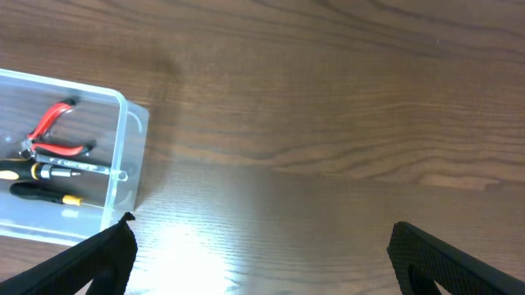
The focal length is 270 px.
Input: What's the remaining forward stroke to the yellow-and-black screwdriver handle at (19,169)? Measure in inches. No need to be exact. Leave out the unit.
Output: 10
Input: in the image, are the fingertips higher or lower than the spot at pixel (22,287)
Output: higher
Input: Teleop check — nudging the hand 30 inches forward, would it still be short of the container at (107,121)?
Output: no
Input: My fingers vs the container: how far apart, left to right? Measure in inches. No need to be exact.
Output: 9 to the left
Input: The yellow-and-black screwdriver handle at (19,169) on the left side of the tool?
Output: yes
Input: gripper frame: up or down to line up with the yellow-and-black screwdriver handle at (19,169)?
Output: down
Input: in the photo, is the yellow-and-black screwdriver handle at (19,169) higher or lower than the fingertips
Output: higher
